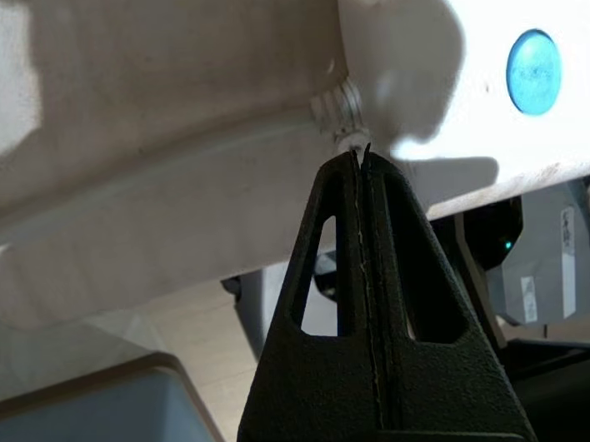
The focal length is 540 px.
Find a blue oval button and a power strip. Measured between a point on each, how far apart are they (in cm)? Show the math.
Blue oval button: at (533, 63), depth ≈ 12.6 cm
Power strip: at (515, 7), depth ≈ 12.2 cm
Gap across the image ≈ 1.3 cm
Depth gap = 12.6 - 12.2 = 0.4 cm
Distance = sqrt(gap across the image^2 + depth gap^2) = sqrt(1.3^2 + 0.4^2) = 1.4 cm
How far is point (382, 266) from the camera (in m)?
0.096
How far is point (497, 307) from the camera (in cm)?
86.0
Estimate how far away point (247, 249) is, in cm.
16.6
